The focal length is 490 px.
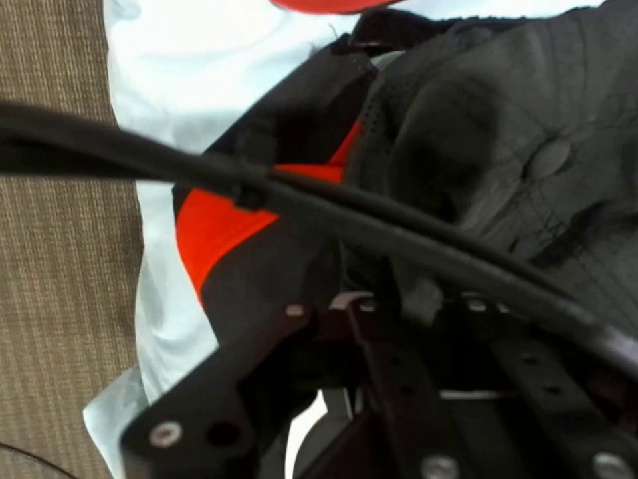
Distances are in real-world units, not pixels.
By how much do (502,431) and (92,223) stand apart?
3.926ft

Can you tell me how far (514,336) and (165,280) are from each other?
255 mm

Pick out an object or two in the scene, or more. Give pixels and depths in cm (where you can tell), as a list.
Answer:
- floor [13, 280]: 117.1 cm
- cable [411, 233]

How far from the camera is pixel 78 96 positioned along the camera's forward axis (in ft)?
3.40

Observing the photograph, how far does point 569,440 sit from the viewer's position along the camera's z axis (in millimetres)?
74

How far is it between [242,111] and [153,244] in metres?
0.11

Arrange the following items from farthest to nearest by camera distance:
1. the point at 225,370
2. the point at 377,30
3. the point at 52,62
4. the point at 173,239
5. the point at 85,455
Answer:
the point at 85,455 → the point at 52,62 → the point at 173,239 → the point at 377,30 → the point at 225,370

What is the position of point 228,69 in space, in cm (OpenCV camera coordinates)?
(-5.1, -9.6, 27.5)

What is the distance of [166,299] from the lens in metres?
0.32

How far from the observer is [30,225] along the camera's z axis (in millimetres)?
1130

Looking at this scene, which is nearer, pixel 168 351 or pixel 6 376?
pixel 168 351

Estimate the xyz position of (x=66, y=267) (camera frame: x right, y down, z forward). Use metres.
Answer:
(-0.606, 0.068, 1.174)

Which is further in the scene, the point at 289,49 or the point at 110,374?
the point at 110,374

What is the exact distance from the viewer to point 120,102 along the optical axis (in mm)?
303

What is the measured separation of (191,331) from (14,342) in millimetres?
1147

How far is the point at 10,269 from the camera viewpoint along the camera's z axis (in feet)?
3.81

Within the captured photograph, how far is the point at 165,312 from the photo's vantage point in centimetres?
32.7

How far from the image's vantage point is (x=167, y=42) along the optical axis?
0.28 m
